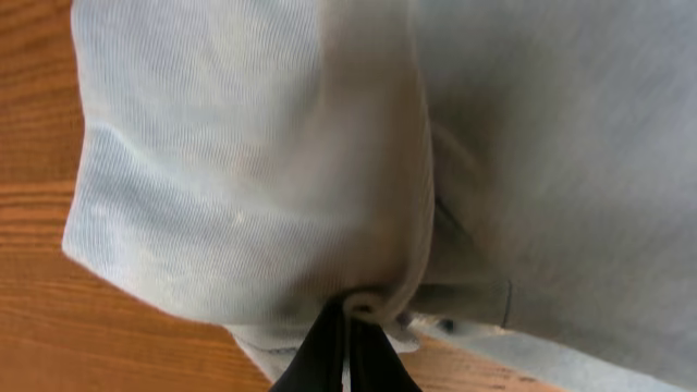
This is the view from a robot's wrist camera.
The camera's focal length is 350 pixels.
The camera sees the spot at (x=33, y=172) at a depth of seven inches.
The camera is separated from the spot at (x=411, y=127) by four inches.
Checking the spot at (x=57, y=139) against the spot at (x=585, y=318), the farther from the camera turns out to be the spot at (x=57, y=139).
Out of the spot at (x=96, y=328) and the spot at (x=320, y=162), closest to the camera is the spot at (x=320, y=162).
